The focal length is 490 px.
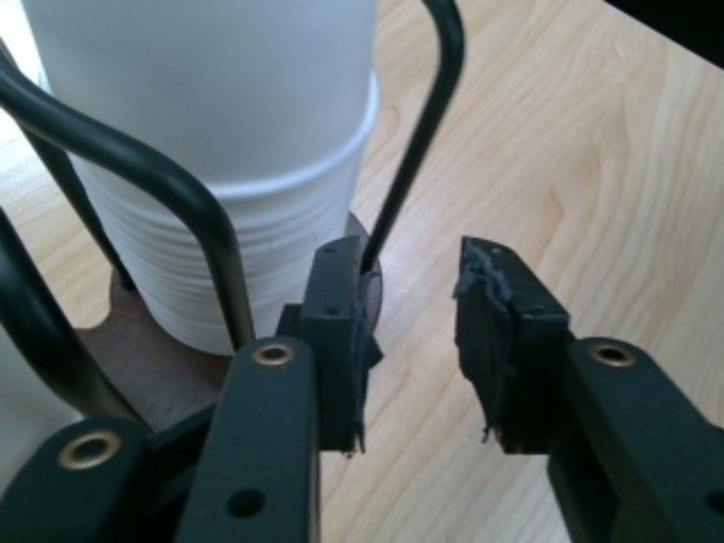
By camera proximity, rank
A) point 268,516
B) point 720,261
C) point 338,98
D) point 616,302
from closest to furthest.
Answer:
point 268,516, point 338,98, point 616,302, point 720,261

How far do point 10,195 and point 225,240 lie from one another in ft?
0.592

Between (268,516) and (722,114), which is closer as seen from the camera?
(268,516)

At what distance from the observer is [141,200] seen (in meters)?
0.105

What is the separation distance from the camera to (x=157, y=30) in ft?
0.247

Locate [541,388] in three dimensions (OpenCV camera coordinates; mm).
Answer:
(26, 17, 70)

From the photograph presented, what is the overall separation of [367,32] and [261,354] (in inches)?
2.57

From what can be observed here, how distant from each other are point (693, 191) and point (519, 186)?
110mm

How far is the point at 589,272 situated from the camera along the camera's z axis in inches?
9.49

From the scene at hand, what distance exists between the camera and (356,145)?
0.379ft

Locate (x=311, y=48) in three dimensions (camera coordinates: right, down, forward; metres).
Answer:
(-0.009, -0.039, 0.086)

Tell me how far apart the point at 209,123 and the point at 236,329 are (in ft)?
0.137

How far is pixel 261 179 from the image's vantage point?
4.12 inches

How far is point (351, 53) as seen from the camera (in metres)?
0.094

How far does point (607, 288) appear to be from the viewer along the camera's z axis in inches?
9.37

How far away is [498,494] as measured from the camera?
18.4cm

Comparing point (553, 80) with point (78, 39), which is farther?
point (553, 80)
